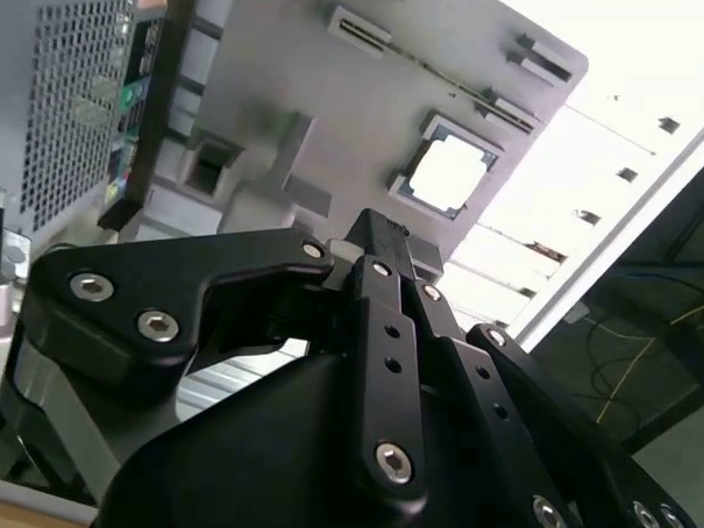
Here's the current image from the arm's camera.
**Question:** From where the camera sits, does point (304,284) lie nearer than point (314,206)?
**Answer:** yes

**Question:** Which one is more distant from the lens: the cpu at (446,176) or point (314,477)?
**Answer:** From the camera's viewpoint, the farther of the cpu at (446,176) and point (314,477) is the cpu at (446,176).

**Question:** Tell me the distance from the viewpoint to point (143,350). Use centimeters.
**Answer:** The z-distance from the camera to point (143,350) is 6.8 centimetres.

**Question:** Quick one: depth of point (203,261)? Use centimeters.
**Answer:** Relative to the camera, point (203,261) sits at a depth of 9.3 centimetres.

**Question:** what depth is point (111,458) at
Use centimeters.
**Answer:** The depth of point (111,458) is 6.3 centimetres.

